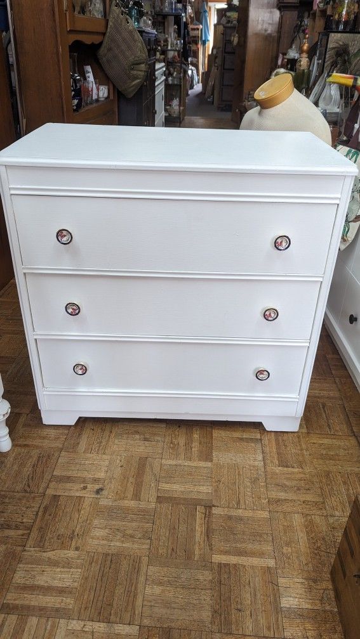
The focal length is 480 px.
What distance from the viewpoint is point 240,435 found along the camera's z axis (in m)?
1.57

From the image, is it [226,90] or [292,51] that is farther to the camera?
[226,90]

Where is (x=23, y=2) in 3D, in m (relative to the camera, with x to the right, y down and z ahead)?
(-0.69, -1.40, 2.13)

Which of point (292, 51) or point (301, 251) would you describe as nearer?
point (301, 251)

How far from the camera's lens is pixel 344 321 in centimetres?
194

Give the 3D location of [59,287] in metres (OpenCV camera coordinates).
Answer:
(-0.33, -0.09, 1.33)

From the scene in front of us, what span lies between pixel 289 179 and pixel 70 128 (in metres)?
0.74

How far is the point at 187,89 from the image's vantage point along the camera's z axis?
321 inches

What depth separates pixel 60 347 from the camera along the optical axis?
1434 millimetres

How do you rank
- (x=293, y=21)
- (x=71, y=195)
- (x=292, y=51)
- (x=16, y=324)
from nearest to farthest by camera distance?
(x=71, y=195) < (x=16, y=324) < (x=292, y=51) < (x=293, y=21)

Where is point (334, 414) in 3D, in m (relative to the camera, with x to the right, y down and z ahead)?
(0.53, 0.33, 1.67)

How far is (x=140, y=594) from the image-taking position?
1.09 metres

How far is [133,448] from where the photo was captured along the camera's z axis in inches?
59.2

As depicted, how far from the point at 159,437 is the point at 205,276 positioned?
0.57 meters

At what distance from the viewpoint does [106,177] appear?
1.18m

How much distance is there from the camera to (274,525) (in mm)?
1271

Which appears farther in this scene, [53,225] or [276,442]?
[276,442]

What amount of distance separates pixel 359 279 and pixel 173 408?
0.85 m

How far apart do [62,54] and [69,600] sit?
2225 mm

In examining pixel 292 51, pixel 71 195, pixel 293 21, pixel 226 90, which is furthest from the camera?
pixel 226 90

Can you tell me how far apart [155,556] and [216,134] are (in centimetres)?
121

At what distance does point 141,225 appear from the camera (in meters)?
1.24

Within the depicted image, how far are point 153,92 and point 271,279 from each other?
140 inches
